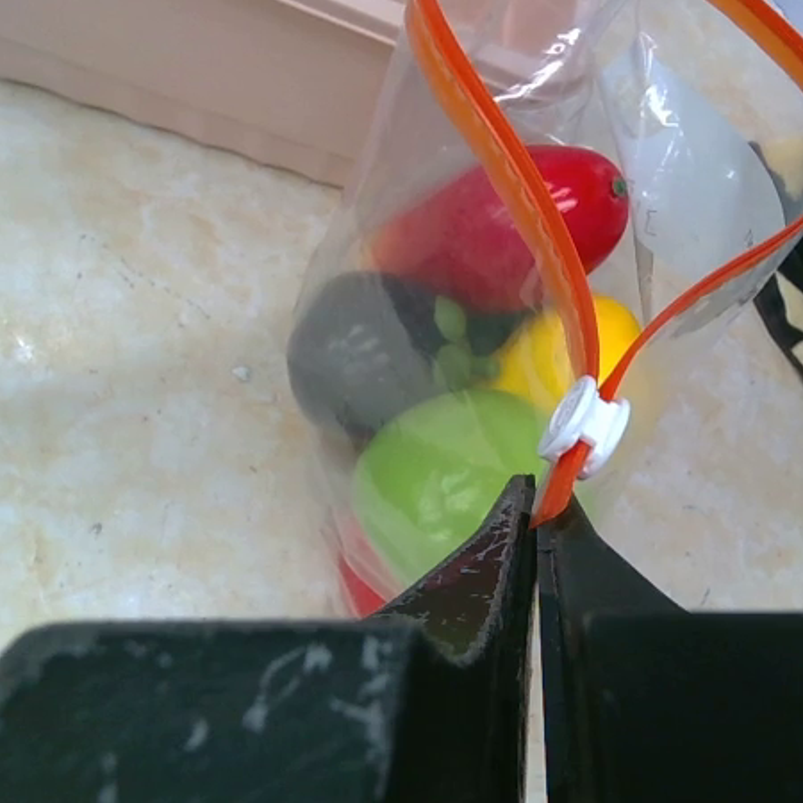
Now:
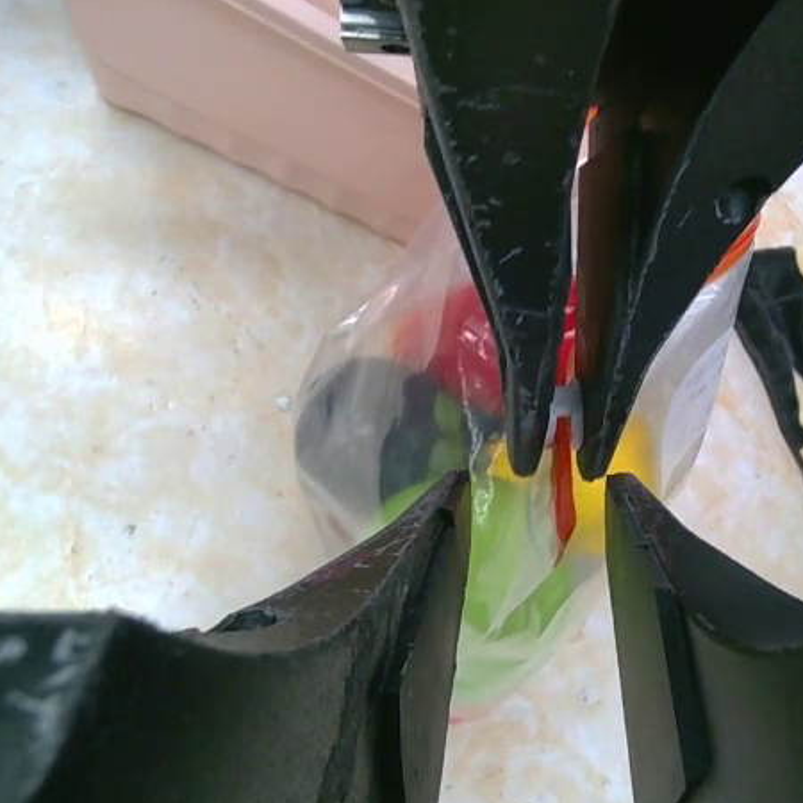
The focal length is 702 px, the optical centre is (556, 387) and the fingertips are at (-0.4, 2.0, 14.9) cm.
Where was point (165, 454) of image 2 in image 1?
[121, 444]
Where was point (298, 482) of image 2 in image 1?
[274, 451]
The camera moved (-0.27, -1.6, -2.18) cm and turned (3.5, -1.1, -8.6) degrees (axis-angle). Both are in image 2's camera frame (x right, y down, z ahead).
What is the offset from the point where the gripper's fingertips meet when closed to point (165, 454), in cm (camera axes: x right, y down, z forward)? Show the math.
Same point in image 1: (121, 444)
Lens distortion: small
With the camera's turn undone = (121, 444) rotated by (-3.5, 1.1, 8.6) degrees = (131, 422)
Parallax in x = 131 - 165 = -34 px
Pixels from centre = 131 - 556 = -425 px
Depth = (focal length × move right - pixels from centre × move ahead) / parallax = (702 × (-0.27) - (-425) × (-2.18)) / (-34) = (-189.54 - 926.5) / (-34) = -1116.04 / (-34) = 32.8 cm
Right of the camera ≈ -18.5 cm
Down from the camera ≈ 3.1 cm
Offset = (right, down, depth) - fingertips = (-18.5, 3.1, 32.8) - (-0.4, 2.0, 14.9) = (-18.1, 1.1, 17.9) cm
Between the fingers? no
